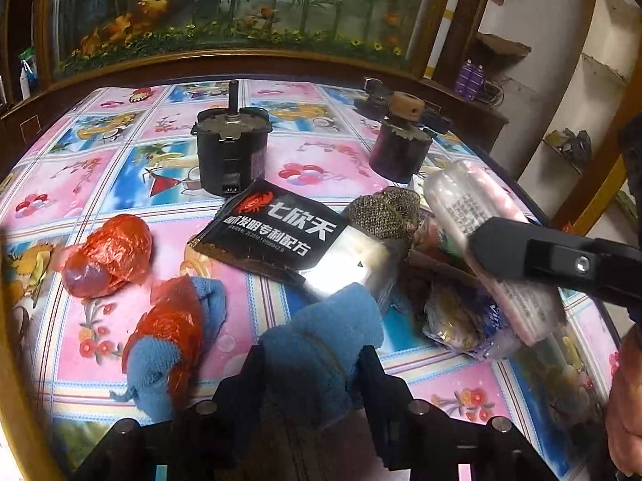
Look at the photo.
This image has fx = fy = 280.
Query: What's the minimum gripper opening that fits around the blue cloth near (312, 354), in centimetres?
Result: 6
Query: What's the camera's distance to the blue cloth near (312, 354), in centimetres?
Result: 11
